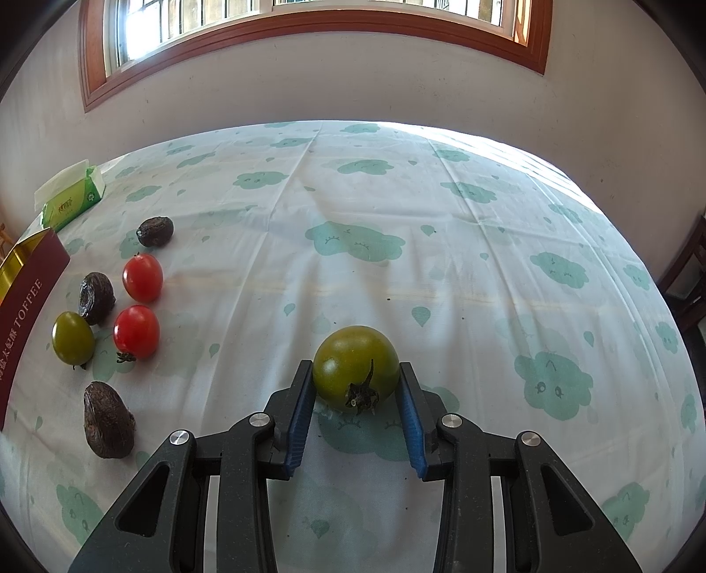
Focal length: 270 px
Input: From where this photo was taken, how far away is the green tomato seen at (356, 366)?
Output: 3.9 in.
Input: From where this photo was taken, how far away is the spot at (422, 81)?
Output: 20.2 in.
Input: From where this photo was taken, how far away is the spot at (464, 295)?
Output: 6.5 in.
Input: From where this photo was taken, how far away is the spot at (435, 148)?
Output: 13.9 in.
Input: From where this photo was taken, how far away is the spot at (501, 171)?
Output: 12.8 in.
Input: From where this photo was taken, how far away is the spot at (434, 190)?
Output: 10.2 in.
